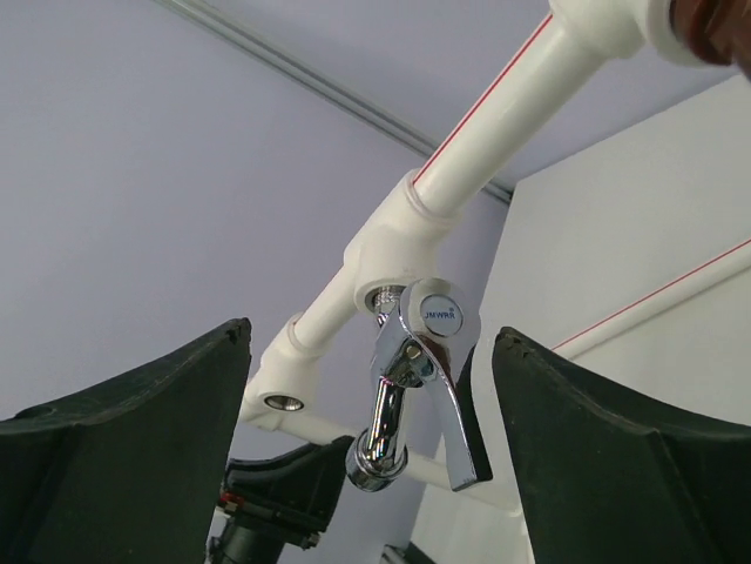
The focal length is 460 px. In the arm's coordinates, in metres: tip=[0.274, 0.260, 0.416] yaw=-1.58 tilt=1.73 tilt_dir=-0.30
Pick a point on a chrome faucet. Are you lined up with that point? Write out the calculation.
Chrome faucet: at (386, 421)
Where the gripper would land if lowered straight down: (442, 369)
Gap right in the picture ≈ -0.033 m
Gap up in the picture ≈ 0.002 m
Picture right, in the arm's axes = (cos(yaw), sin(yaw)) = (cos(-1.58), sin(-1.58)) = (-0.009, -1.000)
Picture up, in the arm's axes = (-sin(yaw), cos(yaw)) = (1.000, -0.009)
Move = gap right × picture right + gap up × picture up = -0.033 × (-0.009, -1.000) + 0.002 × (1.000, -0.009) = (0.002, 0.033) m
Target = tip + move = (0.274, 0.260) + (0.002, 0.033) = (0.276, 0.293) m
Length of the move = √(0.002² + 0.033²) = 0.033 m
Lined up (within 0.02 m)? 0.033 ≥ 0.02, so no
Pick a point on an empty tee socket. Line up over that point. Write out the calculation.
Empty tee socket: at (282, 402)
Where the gripper would land if lowered straight down: (442, 369)
Gap right in the picture ≈ -0.154 m
Gap up in the picture ≈ 0.109 m (as if seen from straight overhead; perspective puts the point's pixel below the landing spot)
Picture right, in the arm's axes = (cos(yaw), sin(yaw)) = (cos(-1.58), sin(-1.58)) = (-0.009, -1.000)
Picture up, in the arm's axes = (-sin(yaw), cos(yaw)) = (1.000, -0.009)
Move = gap right × picture right + gap up × picture up = -0.154 × (-0.009, -1.000) + 0.109 × (1.000, -0.009) = (0.110, 0.153) m
Target = tip + move = (0.274, 0.260) + (0.110, 0.153) = (0.384, 0.413) m
Length of the move = √(0.110² + 0.153²) = 0.188 m
Lined up before the move (within 0.02 m)? 0.188 ≥ 0.02, so no
